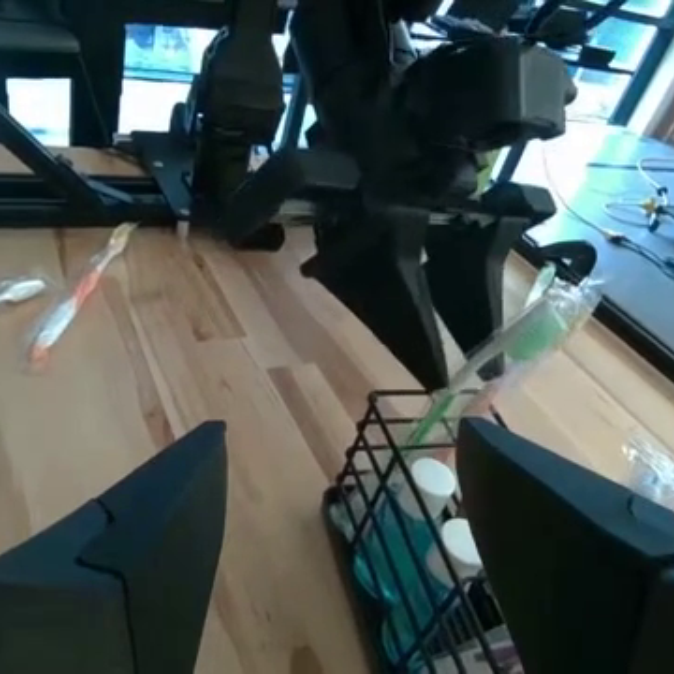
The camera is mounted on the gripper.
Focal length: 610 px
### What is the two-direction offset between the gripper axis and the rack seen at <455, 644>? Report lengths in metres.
It's 0.058 metres to the right and 0.159 metres down.

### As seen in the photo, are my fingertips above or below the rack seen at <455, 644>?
The fingertips appear above the rack seen at <455, 644> in the photo.

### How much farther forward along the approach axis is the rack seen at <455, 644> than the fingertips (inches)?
Approx. 3.9 inches.

